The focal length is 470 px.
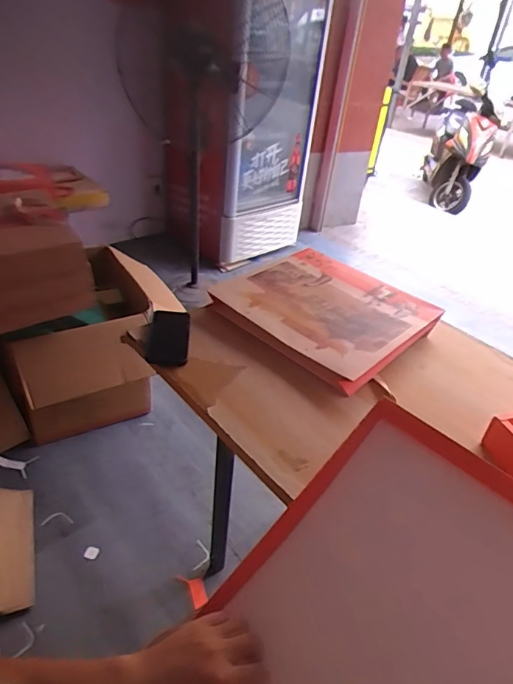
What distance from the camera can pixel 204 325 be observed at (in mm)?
982

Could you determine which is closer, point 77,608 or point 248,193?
point 77,608

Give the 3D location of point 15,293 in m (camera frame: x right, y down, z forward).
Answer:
(-0.606, -0.121, 1.177)

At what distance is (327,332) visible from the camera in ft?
3.091

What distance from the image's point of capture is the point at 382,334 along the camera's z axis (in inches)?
36.89

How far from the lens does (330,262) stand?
45.81 inches

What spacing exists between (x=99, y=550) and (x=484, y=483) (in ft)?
3.843

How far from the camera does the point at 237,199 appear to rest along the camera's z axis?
2659mm

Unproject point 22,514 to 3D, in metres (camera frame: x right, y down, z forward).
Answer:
(-0.697, 0.513, 1.396)

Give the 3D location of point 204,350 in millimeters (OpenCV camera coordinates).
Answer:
(-100, 16, 898)

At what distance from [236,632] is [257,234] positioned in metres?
2.552

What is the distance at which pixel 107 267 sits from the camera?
181.0 centimetres

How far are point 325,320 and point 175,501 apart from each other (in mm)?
885

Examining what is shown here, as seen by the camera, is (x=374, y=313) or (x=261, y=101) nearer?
(x=374, y=313)

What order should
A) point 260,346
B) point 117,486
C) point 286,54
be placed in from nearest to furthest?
point 260,346 → point 117,486 → point 286,54

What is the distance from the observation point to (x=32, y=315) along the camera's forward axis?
1.257m

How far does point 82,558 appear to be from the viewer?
52.67 inches

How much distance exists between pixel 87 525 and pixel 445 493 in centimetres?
119.4

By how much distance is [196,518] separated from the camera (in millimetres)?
1476

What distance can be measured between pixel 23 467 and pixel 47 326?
51.1 cm

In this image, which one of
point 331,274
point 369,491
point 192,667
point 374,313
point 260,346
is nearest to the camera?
point 192,667

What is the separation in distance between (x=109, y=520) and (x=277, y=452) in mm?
966
